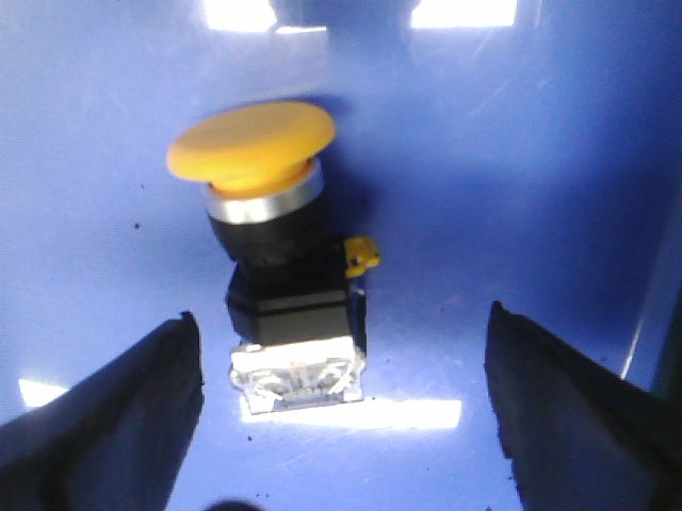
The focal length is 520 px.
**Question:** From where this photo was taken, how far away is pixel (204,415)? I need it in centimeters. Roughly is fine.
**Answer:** approximately 19 centimeters

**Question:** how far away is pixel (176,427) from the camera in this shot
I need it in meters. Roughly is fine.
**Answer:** approximately 0.10 meters

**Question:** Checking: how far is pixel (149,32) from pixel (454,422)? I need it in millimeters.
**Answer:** approximately 153 millimeters

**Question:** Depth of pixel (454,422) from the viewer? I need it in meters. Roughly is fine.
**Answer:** approximately 0.18 meters

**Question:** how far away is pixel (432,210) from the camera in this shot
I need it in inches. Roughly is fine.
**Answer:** approximately 6 inches

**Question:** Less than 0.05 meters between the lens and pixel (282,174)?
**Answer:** no

